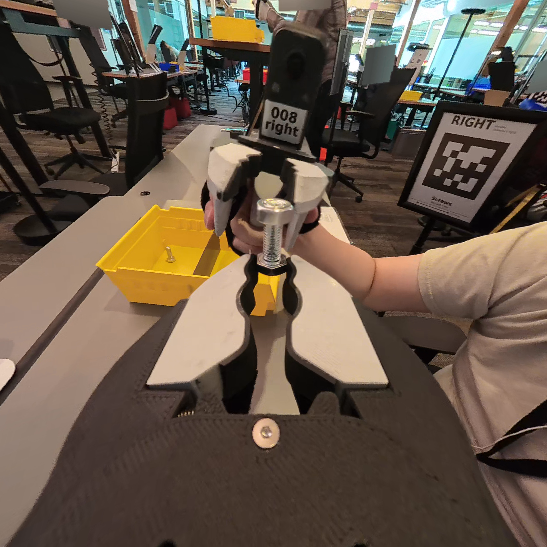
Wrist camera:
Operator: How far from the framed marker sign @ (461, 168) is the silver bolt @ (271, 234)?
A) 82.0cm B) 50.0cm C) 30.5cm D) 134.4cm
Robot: A
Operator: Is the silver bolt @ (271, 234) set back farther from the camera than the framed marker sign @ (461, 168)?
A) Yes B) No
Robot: B
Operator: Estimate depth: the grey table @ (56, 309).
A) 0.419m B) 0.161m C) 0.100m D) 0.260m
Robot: A
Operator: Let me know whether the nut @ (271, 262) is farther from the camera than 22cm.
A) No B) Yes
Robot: A
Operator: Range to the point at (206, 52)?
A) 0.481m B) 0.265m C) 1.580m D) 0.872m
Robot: C
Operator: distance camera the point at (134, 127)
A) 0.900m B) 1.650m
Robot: A
